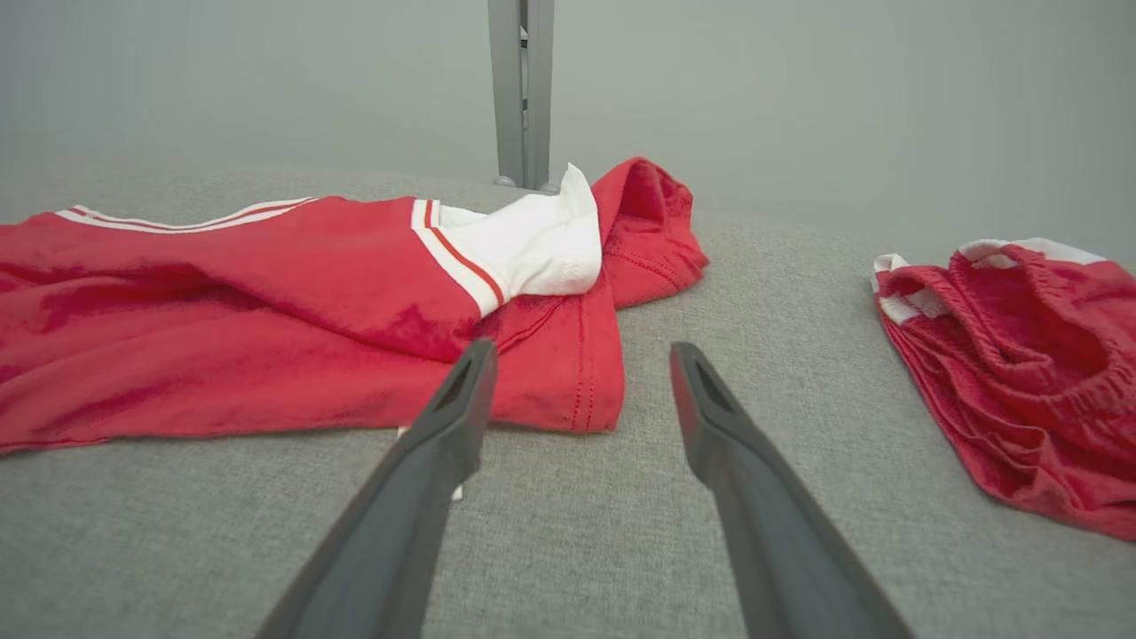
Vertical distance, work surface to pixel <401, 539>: 8.8 centimetres
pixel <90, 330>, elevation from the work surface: 1.5 centimetres
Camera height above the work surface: 15.4 centimetres
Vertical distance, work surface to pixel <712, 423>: 8.6 centimetres
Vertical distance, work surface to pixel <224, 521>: 0.0 centimetres
